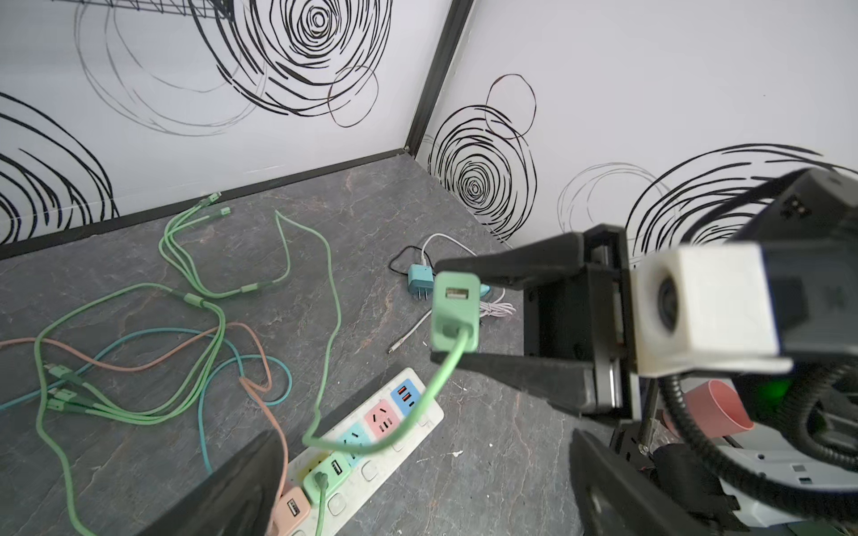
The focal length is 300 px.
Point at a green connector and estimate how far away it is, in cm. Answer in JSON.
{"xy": [457, 287], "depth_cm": 16.3}
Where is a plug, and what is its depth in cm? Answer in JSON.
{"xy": [421, 280], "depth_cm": 51.9}
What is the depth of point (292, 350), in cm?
40.2
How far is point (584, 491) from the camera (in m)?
0.085
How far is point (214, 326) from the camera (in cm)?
38.5
